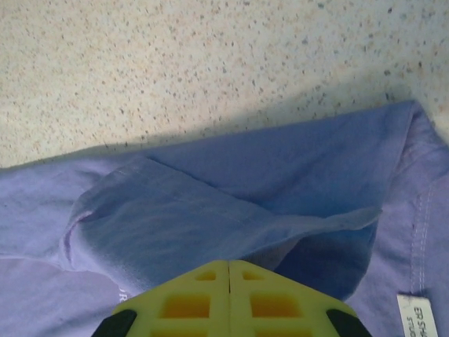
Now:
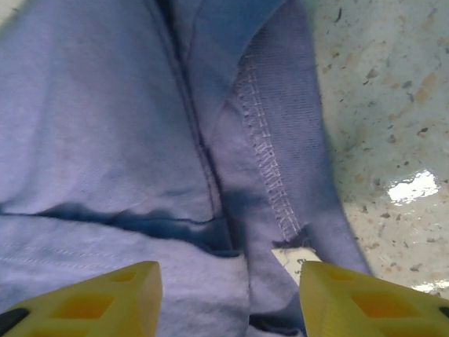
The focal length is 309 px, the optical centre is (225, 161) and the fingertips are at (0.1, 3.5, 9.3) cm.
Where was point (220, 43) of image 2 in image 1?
[426, 172]
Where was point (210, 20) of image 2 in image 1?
[427, 161]
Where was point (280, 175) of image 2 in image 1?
[424, 250]
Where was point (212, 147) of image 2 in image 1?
[388, 218]
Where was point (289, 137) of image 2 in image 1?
[439, 231]
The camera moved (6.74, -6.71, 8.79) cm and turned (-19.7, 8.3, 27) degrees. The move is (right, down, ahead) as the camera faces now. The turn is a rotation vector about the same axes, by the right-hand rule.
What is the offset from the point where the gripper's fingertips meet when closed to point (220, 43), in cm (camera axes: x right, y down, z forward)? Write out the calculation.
Match in image 1: (426, 172)
Lens distortion: small
With the camera's turn undone = (426, 172) rotated by (19.7, -8.3, -27) degrees = (343, -17)
Shift in x = 343 − 220 = 123 px
Pixels from centre = 343 − 225 = 118 px
Depth = (focal length × move right − pixels from centre × move ahead) / shift = (309 × 6.74 − 118 × 8.79) / 123 = (2082.66 − 1037.22) / 123 = 1045.44 / 123 = 8.5 cm
Right of the camera = (x − centre x) × depth / focal length = (220 − 225) × 8.5 / 309 = -0.1 cm
Down from the camera = (y − centre y) × depth / focal length = (43 − 161) × 8.5 / 309 = -3.2 cm
Offset = (right, down, depth) − fingertips = (-0.1, -3.2, 8.5) − (0.1, 3.5, 9.3) = (-0.2, -6.7, -0.8) cm
Between the fingers? no
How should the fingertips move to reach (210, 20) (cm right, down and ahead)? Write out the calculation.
Match in image 1: (427, 161)
Lens distortion: small
With the camera's turn undone = (427, 161) rotated by (19.7, -8.3, -27) degrees = (340, -29)
Shift in x = 340 − 210 = 130 px
Pixels from centre = 340 − 225 = 115 px
Depth = (focal length × move right − pixels from centre × move ahead) / shift = (309 × 6.74 − 115 × 8.79) / 130 = (2082.66 − 1010.85) / 130 = 1071.81 / 130 = 8.2 cm
Right of the camera = (x − centre x) × depth / focal length = (210 − 225) × 8.2 / 309 = -0.4 cm
Down from the camera = (y − centre y) × depth / focal length = (20 − 161) × 8.2 / 309 = -3.7 cm
Offset = (right, down, depth) − fingertips = (-0.4, -3.7, 8.2) − (0.1, 3.5, 9.3) = (-0.5, -7.2, -1.1) cm
Between the fingers? no
